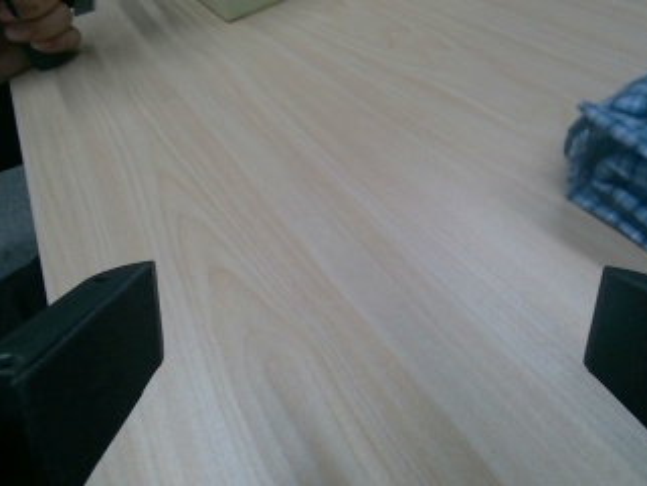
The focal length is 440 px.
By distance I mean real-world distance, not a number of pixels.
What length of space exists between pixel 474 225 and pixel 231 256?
103 mm

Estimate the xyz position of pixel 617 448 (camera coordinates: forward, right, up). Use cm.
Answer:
(11.8, 8.0, -5.6)

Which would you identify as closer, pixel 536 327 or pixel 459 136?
pixel 536 327

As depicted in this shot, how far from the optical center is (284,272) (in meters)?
0.180

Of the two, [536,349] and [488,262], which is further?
[488,262]

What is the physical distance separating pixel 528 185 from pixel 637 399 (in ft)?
0.415

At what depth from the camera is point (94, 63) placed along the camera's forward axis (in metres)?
0.362

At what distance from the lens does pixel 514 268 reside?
0.161m

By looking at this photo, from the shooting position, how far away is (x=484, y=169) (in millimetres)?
197

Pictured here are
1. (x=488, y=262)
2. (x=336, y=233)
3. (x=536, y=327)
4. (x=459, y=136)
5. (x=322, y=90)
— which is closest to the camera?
(x=536, y=327)

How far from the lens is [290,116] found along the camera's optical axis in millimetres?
254

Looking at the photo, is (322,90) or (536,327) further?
(322,90)

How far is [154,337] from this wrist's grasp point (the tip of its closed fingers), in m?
0.052

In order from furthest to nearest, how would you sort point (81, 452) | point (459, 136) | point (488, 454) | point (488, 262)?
point (459, 136) > point (488, 262) > point (488, 454) > point (81, 452)

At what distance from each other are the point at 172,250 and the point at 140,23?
1.003ft

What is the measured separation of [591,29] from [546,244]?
17.3 centimetres

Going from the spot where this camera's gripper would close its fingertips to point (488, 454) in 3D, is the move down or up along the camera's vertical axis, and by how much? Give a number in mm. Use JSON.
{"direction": "down", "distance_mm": 53}

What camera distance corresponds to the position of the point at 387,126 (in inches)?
9.12

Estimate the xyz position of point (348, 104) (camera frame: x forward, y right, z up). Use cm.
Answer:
(25.2, 1.5, 7.9)

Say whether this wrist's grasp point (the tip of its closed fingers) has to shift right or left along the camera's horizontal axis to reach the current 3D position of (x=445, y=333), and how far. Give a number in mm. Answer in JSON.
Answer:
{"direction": "right", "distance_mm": 32}

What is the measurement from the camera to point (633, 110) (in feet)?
0.500

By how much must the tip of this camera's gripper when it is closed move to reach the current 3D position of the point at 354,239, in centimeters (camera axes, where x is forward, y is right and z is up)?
(7.2, 0.3, 0.8)

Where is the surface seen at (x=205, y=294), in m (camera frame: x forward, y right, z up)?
(0.180, -0.048, -0.021)

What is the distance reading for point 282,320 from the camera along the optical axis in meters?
0.165

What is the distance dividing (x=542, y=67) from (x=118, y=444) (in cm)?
26.8

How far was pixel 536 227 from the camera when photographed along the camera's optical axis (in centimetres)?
17.1
